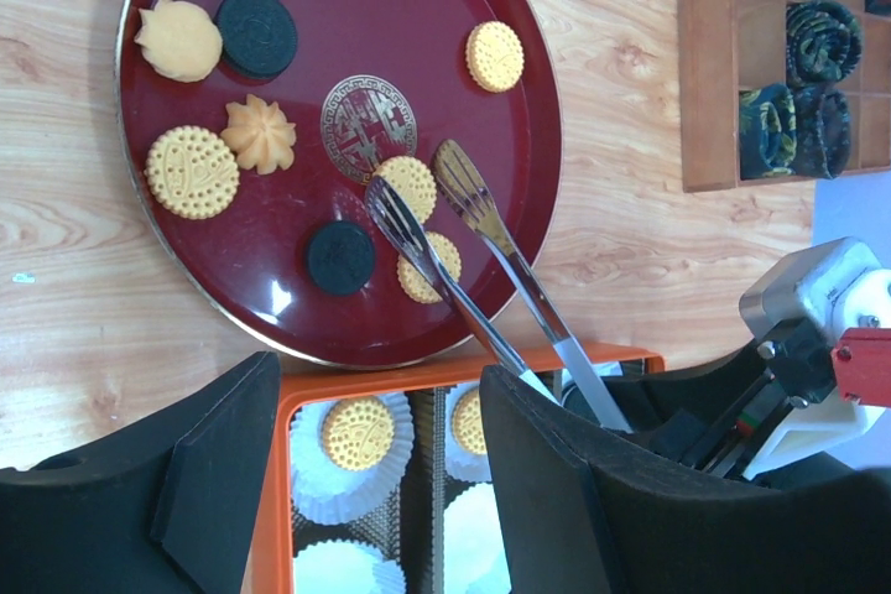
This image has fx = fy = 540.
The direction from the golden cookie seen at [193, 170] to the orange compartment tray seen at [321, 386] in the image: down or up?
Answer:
down
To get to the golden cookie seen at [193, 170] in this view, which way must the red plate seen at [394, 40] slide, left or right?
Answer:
left
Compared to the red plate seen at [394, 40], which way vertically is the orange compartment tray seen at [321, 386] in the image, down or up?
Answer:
down
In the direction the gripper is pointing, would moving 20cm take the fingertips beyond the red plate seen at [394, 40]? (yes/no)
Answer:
no
